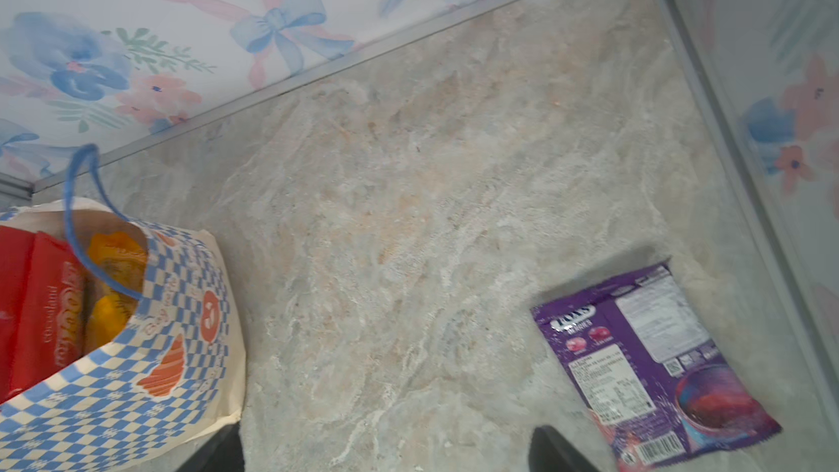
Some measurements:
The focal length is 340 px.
To increase the gap between the packet at pixel (114, 251) and the purple pack at pixel (667, 398) by moving only the packet at pixel (114, 251), do I sweep it left or right in the image?
1: left
2: right
=> 1
After turning the image 90 degrees clockwise, is the red fruit-printed snack pack at pixel (50, 322) below or above the purple pack at pixel (667, 398)?
1: below
2: above
=> 2
To tap the red fruit-printed snack pack at pixel (50, 322) on the edge nearest to the gripper, which edge should the gripper aim for, right or left as seen by the camera?
1: right
2: left
=> 1
After turning the picture upside down, would the packet at pixel (114, 251) end up nearer the bottom edge than the red fruit-printed snack pack at pixel (50, 322)?
1: no
2: yes
=> 2
